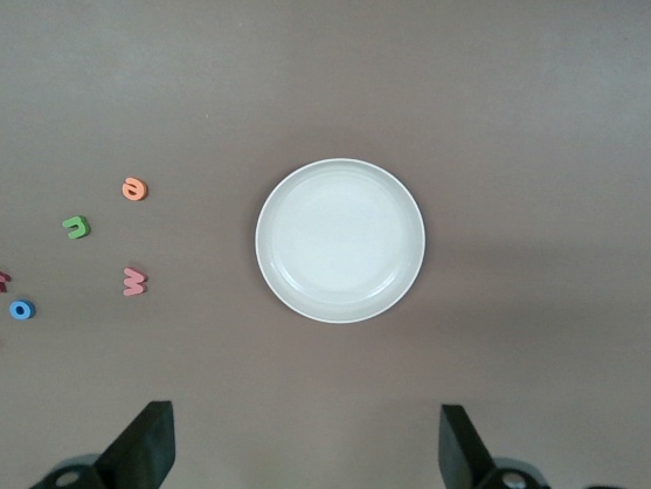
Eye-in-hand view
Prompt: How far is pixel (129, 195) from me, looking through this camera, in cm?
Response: 53.9 cm.

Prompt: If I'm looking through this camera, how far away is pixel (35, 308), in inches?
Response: 22.9 in.

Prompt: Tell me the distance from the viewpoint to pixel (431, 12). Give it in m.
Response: 0.494 m.

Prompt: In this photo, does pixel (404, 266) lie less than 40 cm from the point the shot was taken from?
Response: No.

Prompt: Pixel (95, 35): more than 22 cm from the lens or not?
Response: Yes.

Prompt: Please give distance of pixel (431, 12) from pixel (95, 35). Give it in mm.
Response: 371 mm.

